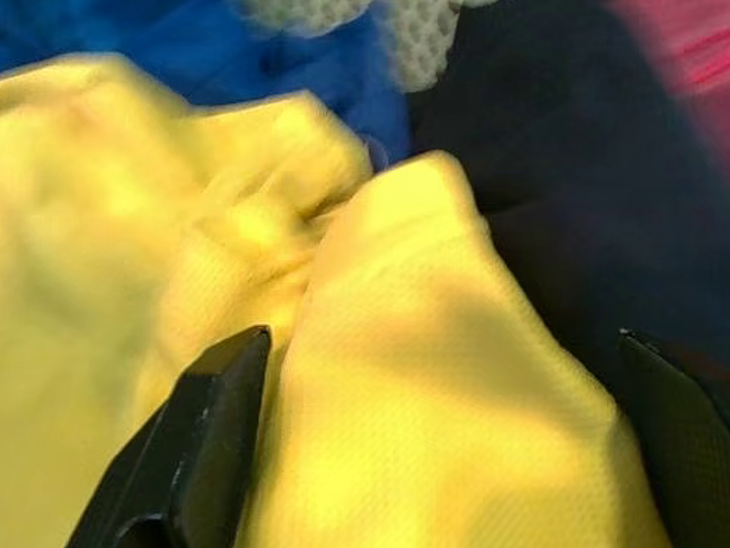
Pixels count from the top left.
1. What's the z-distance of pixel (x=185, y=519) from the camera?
6.8 centimetres
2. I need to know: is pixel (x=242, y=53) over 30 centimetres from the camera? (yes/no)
No
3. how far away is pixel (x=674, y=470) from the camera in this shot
8.1 centimetres
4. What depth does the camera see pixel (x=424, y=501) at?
8.7 centimetres
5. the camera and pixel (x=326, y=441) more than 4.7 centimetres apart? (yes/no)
Yes
